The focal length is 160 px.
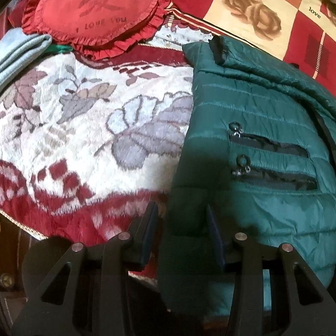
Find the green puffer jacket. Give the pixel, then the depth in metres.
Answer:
(260, 168), 0.135 metres

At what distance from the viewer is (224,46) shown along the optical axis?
0.670 ft

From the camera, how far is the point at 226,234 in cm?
7.7

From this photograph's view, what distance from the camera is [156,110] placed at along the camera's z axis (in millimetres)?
207

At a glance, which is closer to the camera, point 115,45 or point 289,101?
point 289,101

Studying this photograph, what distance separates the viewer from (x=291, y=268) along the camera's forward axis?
0.045 m

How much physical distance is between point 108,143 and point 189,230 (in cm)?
13.9

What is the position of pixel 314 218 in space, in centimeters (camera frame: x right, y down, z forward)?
(14.3, 5.0, 10.1)

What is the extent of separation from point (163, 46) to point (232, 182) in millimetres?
454

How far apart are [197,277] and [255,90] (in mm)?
257

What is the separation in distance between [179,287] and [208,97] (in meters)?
0.206

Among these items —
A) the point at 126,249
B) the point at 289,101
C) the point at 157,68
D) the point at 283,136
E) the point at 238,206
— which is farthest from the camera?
the point at 157,68

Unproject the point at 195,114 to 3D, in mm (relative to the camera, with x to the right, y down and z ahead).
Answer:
(31, -62, 175)

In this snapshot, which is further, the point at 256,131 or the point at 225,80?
the point at 225,80

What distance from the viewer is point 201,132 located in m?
0.156

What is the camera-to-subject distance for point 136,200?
15.2cm

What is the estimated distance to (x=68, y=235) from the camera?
0.491 feet

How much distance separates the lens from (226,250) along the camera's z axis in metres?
0.067
